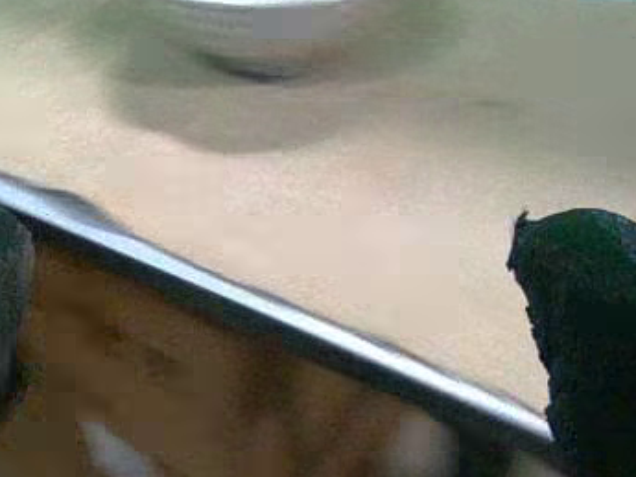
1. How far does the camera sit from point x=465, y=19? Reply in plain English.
Estimated at 17.8 inches.
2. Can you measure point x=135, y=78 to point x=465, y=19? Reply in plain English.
~7.8 inches
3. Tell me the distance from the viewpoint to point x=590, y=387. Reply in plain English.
3.4 inches.
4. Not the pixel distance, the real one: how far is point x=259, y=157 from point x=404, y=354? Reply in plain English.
Estimated: 5.0 inches.
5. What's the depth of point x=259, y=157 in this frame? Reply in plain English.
I'd say 13.4 inches.
